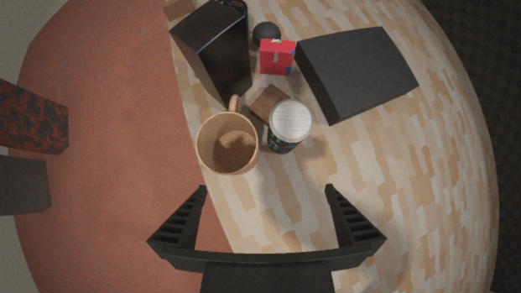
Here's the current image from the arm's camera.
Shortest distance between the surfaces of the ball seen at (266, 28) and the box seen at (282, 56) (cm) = 2.2 centimetres
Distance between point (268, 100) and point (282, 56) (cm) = 8.1 centimetres
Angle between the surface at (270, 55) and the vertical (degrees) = 1 degree
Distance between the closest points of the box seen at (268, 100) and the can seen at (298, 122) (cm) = 0.7 centimetres
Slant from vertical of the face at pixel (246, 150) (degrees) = 90 degrees
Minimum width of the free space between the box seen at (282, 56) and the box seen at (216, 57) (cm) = 2.9 centimetres
